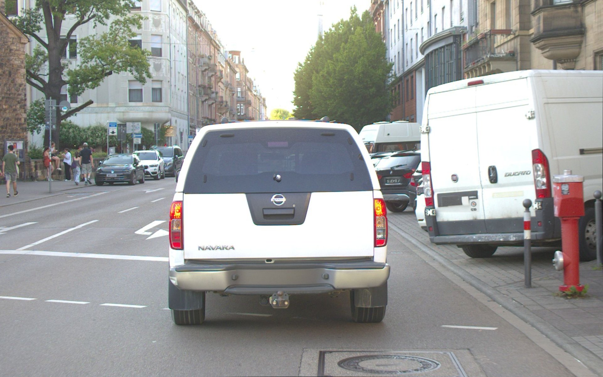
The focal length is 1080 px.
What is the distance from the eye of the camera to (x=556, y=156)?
13.0 meters

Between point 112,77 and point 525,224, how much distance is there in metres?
60.0

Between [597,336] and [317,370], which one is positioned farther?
[597,336]

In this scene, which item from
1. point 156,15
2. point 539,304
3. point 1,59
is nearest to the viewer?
point 539,304

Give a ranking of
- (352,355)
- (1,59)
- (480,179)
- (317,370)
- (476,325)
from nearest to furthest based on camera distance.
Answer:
(317,370), (352,355), (476,325), (480,179), (1,59)

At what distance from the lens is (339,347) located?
27.1 feet

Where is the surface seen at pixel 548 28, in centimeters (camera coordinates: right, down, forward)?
(777, -483, 3360)

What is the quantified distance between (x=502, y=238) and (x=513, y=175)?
800 millimetres

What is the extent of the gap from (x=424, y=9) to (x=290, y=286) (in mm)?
72608

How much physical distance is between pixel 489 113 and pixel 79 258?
20.3ft

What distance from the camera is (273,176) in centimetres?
966

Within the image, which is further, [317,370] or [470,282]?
[470,282]

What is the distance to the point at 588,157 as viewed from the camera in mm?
13434

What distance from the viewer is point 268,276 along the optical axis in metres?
8.15

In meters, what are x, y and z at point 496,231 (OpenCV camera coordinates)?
(2.52, 0.60, 13.82)

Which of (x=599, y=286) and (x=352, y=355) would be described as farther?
(x=599, y=286)

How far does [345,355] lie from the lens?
7.93 meters

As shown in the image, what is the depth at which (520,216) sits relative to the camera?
13.5 meters

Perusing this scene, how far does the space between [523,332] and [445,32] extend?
198 feet

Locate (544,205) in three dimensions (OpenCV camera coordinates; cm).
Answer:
(298, 25, 1310)

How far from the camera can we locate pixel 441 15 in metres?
68.8

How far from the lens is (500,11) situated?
45463 millimetres

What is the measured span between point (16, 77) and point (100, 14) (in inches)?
989
